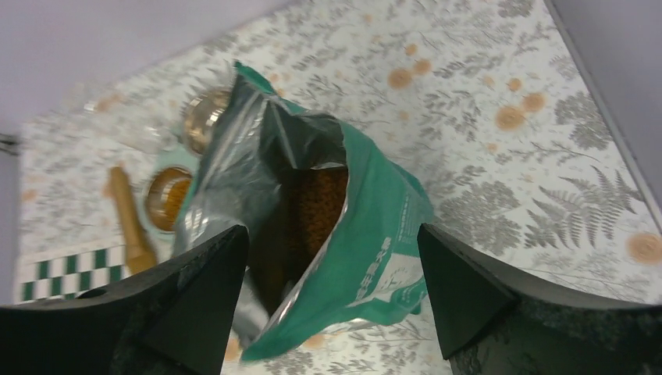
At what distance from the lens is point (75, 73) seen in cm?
69.0

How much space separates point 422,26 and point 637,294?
0.491 meters

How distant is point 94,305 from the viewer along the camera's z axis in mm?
62

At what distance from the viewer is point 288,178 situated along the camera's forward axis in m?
0.253

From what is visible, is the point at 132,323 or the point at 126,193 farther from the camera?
the point at 126,193

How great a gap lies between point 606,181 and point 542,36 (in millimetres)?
238

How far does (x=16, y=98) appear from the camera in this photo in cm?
71.8

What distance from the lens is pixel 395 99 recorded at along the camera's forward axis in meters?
0.557

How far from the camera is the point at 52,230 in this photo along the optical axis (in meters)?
0.703

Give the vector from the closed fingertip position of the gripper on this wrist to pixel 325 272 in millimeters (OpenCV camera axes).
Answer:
(-3, 22, 20)

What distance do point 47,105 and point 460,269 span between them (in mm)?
978

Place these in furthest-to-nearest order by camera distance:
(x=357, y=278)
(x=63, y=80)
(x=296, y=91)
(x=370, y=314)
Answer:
(x=63, y=80) → (x=296, y=91) → (x=370, y=314) → (x=357, y=278)

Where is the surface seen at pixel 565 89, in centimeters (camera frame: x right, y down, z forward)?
(33.8, -14.9, 48.8)

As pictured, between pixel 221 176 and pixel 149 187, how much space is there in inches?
18.23

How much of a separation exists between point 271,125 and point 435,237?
0.130 metres

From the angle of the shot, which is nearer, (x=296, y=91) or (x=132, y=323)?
(x=132, y=323)

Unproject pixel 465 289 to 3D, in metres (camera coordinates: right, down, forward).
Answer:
(0.038, 0.028, 0.097)

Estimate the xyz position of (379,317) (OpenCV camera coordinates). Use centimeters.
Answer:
(3.7, 10.2, 27.2)

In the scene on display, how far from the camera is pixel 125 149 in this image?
69.4 centimetres

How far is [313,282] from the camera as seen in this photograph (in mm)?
165

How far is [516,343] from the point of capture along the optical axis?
70 millimetres

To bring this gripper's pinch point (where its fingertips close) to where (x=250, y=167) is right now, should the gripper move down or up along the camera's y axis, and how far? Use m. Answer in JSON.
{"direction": "up", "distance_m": 0.034}

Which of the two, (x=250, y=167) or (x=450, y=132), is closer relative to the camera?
(x=250, y=167)

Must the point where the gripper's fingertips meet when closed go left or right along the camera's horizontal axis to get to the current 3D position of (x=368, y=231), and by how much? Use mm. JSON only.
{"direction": "right", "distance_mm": 20}

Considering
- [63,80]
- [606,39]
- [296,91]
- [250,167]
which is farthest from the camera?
[63,80]

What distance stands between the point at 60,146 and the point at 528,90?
93.8cm

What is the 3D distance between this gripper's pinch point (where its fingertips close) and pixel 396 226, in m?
0.076
